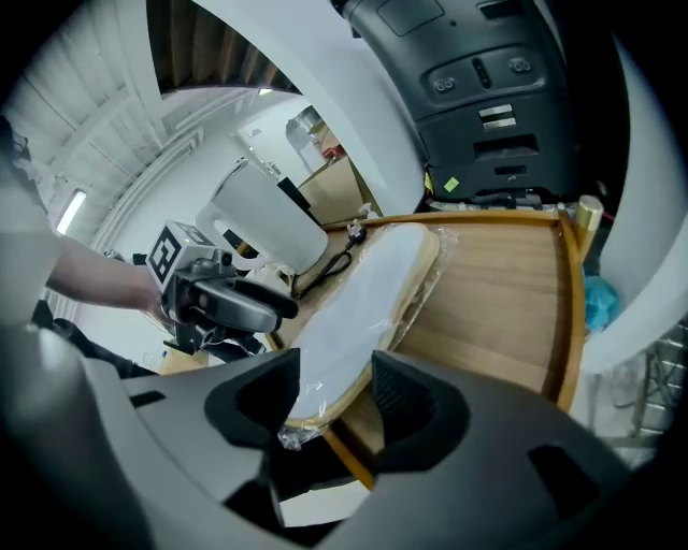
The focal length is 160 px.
estimated 3D distance, pixel (x=450, y=161) to the slippers near (x=360, y=313) (centimeters): 63.5
farther from camera (pixel (x=296, y=256) vs pixel (x=283, y=322)): pixel (x=296, y=256)
pixel (x=447, y=176) distance to camera (centimeters): 48.5
